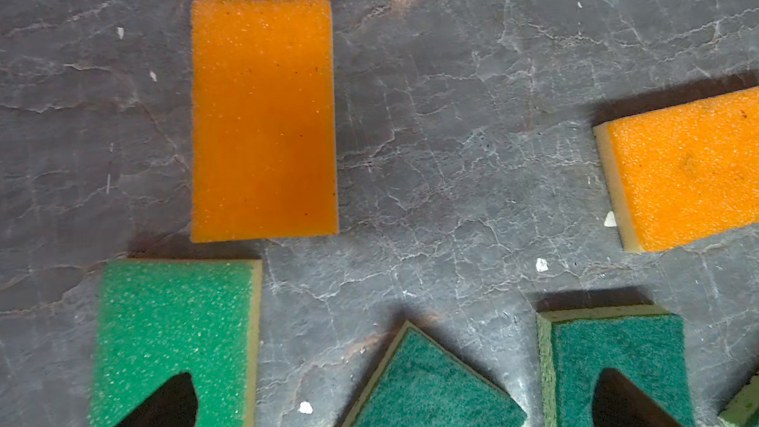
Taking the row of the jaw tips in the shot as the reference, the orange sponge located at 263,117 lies above it.
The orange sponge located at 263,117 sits 0.15 m from the gripper's fingertips.
